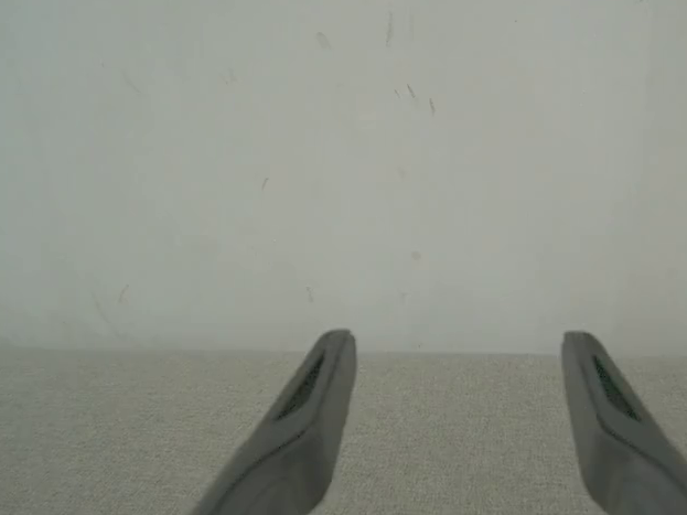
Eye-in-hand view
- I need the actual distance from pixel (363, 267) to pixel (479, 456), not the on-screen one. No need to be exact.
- Close to 32 centimeters.
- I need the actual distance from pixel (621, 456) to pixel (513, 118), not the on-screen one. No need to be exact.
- Close to 47 centimeters.
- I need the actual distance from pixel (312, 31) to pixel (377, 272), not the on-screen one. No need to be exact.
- Close to 25 centimeters.
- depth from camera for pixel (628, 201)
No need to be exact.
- Pixel (628, 201) sits about 49 centimeters away.
